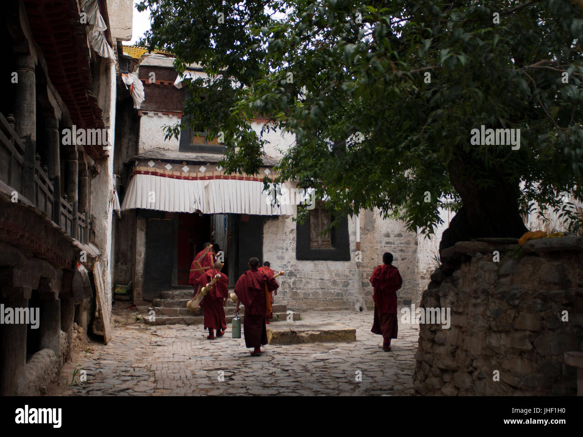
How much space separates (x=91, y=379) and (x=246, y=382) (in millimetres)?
1993

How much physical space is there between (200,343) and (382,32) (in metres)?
8.02

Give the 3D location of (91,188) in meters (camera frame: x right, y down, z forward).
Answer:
(-4.09, -0.62, 10.73)

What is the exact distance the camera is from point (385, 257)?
9691 mm

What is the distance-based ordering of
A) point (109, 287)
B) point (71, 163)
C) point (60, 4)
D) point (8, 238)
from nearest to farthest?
1. point (8, 238)
2. point (60, 4)
3. point (71, 163)
4. point (109, 287)

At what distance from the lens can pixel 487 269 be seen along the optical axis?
4.64m

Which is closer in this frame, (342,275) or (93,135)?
(93,135)

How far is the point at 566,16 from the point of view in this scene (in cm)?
312

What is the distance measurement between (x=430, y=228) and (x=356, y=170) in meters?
1.22

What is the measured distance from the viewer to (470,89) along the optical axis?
303cm

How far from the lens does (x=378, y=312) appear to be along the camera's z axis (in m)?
9.59

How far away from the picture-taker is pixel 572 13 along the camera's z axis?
3115 mm

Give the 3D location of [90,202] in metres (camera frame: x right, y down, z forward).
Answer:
(-3.92, -0.30, 10.18)

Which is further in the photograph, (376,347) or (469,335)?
(376,347)

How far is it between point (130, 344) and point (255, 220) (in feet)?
20.8

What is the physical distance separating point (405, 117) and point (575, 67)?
1.22m

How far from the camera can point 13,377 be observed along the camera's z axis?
490 centimetres

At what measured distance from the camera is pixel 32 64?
4.96 m

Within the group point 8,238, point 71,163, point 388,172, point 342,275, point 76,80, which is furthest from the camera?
point 342,275

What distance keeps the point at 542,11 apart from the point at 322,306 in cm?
1207

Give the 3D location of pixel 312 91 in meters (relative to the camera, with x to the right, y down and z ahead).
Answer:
(0.18, -1.10, 4.53)

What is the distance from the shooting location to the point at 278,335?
31.9ft
